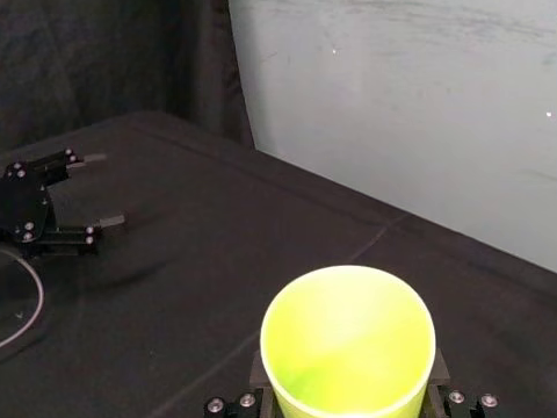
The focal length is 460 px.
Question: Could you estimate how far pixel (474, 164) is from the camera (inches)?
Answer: roughly 27.6 in

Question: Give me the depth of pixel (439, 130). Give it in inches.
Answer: roughly 28.6 in

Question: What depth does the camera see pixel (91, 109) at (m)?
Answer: roughly 0.815 m

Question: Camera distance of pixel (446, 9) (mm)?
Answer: roughly 638 mm

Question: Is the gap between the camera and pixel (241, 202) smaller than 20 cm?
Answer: no

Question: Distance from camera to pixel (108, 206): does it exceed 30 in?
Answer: no

